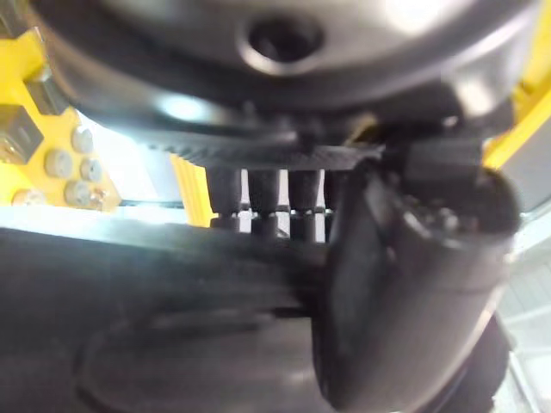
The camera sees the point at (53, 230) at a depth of 3.1 in.
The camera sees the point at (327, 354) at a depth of 2.8 in.
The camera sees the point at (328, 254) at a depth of 2.7 in.
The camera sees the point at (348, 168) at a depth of 2.8 in.
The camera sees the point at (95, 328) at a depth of 3.0 in.
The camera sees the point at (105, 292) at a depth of 3.0 in.
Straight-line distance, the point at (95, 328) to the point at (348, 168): 3.4 in.
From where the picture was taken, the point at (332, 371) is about 2.7 in away.
